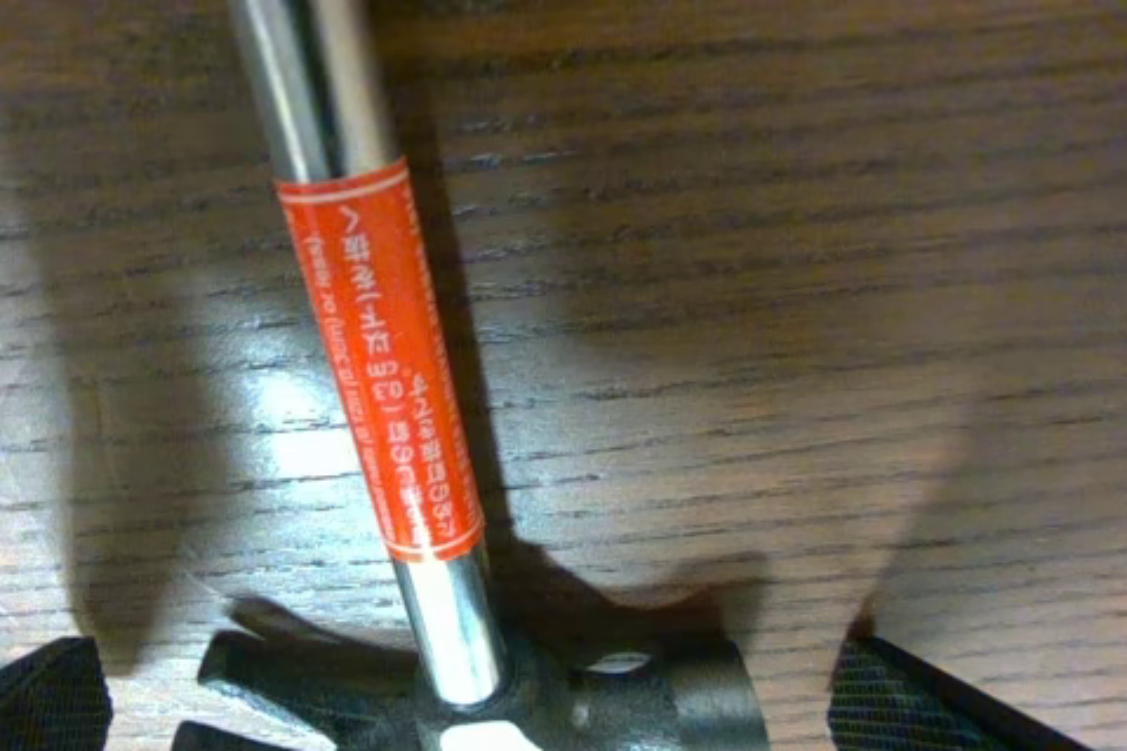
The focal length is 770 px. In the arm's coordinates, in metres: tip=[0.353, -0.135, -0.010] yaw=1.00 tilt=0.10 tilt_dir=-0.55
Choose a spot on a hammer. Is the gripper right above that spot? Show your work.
Hammer: at (504, 726)
Going straight down, the gripper lands at: (462, 700)
Error right in the image ~ 0.003 m
Error up in the image ~ 0.009 m, ignoring height (the point only appears below the landing spot because of the viewpoint)
Image right, in the arm's axes = (cos(yaw), sin(yaw)) = (cos(1.00), sin(1.00)) = (0.540, 0.841)
Image up, in the arm's axes = (-sin(yaw), cos(yaw)) = (-0.841, 0.540)
Move = error right * image right + error up * image up = 0.003 * (0.540, 0.841) + 0.009 * (-0.841, 0.540) = (-0.006, 0.007) m
New position = tip + move = (0.353, -0.135) + (-0.006, 0.007) = (0.347, -0.128) m
Length of the move = sqrt((-0.006)**2 + 0.007**2) = 0.009 m
Lined up (within 0.02 m)? 0.009 < 0.02, so yes
